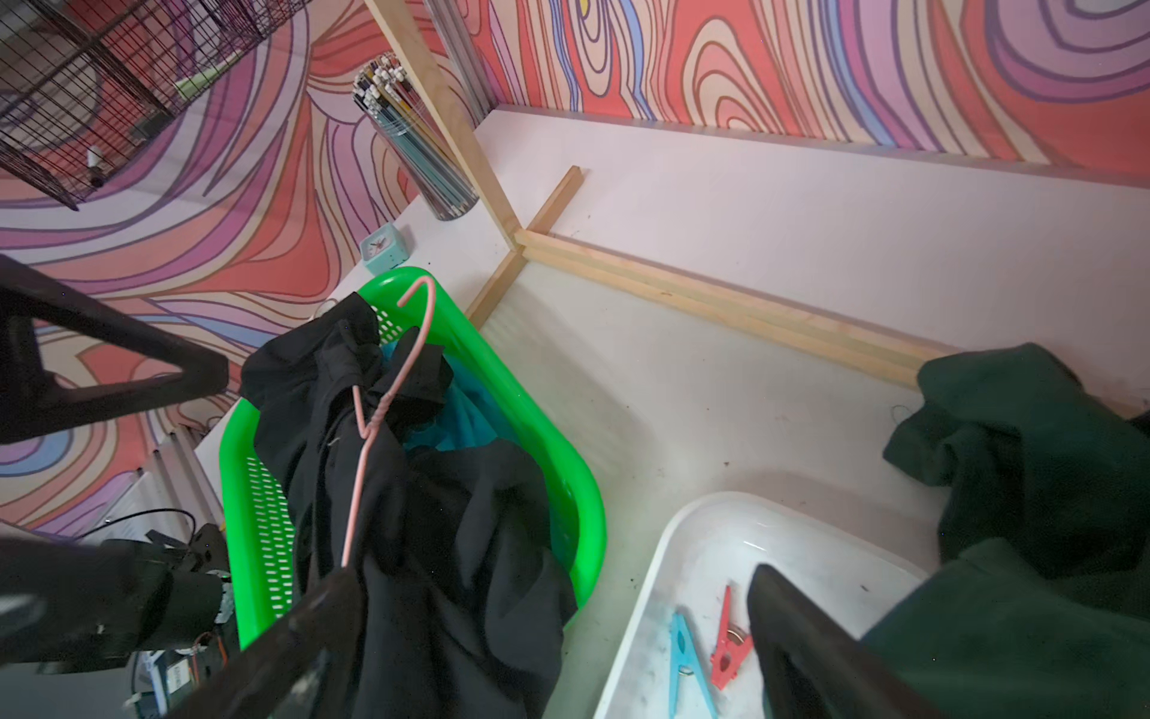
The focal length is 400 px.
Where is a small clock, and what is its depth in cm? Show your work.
Position in the image: (381, 248)
Endpoints: (363, 259), (403, 239)
Apparent size = √((403 − 363)² + (259 − 239)²) = 45 px
Actual size ≈ 6.9 cm
Depth = focal length × actual size ÷ apparent size = 400 × 6.9 ÷ 45 = 61.3 cm
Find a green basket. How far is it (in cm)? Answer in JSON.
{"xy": [261, 532], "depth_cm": 35.0}
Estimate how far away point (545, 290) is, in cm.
48.8
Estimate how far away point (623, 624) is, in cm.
30.5
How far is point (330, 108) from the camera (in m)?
0.61
